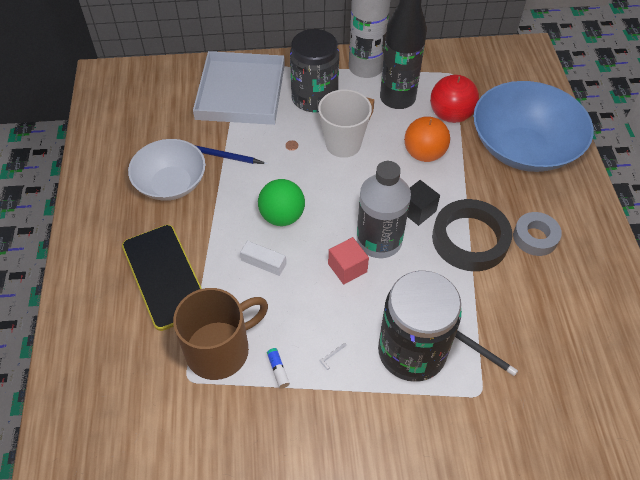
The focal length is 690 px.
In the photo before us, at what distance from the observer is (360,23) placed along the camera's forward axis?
108.4 cm

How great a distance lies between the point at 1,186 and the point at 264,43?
3.668 ft

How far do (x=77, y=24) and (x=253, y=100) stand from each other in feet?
3.46

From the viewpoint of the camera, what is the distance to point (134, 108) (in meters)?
1.13

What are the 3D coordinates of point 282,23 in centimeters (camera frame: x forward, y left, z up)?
(135.1, 7.3, 42.3)

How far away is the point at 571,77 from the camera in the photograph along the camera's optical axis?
2361 millimetres

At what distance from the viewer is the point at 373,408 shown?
2.757 ft

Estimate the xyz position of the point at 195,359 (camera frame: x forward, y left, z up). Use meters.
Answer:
(0.818, 0.147, -0.141)

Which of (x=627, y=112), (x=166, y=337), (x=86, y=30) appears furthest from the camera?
(x=627, y=112)

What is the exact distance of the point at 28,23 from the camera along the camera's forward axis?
6.307 ft

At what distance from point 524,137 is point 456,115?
0.382 feet

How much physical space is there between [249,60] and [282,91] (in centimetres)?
8.9

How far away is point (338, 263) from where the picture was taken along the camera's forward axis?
91.5 cm

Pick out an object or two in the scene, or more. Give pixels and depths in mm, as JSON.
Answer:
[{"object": "cup", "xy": [344, 114], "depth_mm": 1071}, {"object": "jar", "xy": [419, 325], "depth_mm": 757}]

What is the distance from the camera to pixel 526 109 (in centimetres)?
110.3

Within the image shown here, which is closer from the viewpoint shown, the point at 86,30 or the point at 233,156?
the point at 233,156

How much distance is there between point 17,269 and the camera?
1913 mm

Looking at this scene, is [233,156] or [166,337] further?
[233,156]
